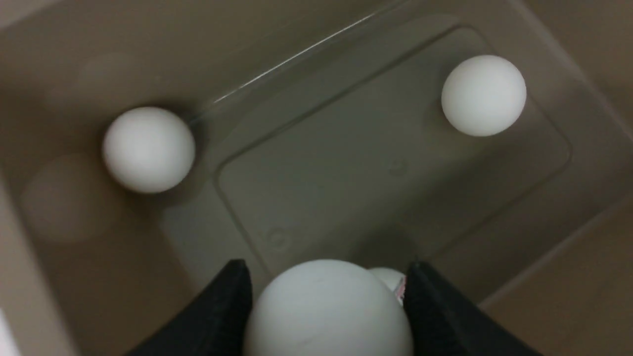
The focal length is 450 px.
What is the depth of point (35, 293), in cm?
13.2
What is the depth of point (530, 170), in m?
0.244
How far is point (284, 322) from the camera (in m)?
0.091
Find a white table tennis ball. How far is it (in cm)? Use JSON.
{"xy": [484, 92], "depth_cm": 21.8}
